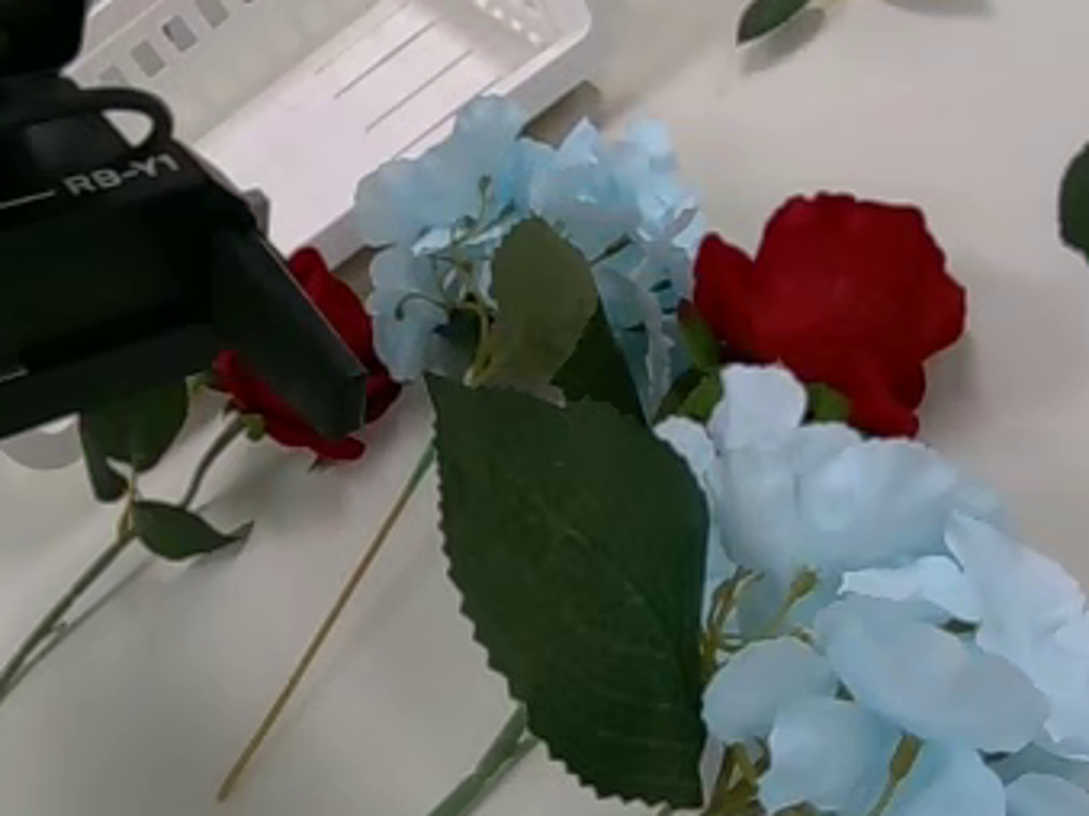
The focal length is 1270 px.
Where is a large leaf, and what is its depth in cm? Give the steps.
Position in the image: (586, 563)
Edge pixels: (565, 767), (570, 404)
Size in the image = sqrt((570 - 565)^2 + (767 - 404)^2) = 363 px
True size: about 8.2 cm
Distance from the camera = focal length * true size / size in the image = 1270 * 8.2 / 363 = 28.7 cm
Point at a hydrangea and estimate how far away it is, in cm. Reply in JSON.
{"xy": [435, 229], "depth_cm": 49.8}
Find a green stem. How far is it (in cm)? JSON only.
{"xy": [493, 766], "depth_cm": 39.2}
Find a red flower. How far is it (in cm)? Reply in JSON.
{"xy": [859, 300], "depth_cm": 37.4}
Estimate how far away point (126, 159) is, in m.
0.320
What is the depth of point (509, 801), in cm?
38.3
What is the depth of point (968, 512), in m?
0.277
